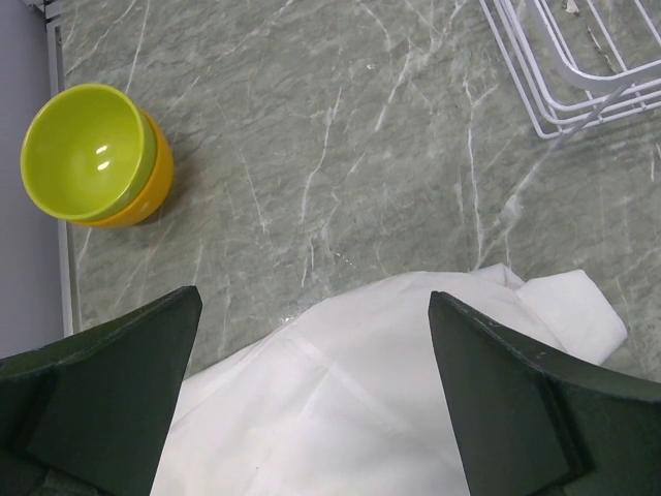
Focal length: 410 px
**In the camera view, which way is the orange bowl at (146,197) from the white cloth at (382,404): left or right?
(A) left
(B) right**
(A) left

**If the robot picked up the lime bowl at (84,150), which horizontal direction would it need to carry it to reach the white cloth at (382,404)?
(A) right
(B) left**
(A) right

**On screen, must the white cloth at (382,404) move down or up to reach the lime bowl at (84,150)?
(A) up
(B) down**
(A) up

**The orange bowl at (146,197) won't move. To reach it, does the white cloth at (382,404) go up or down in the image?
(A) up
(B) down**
(A) up

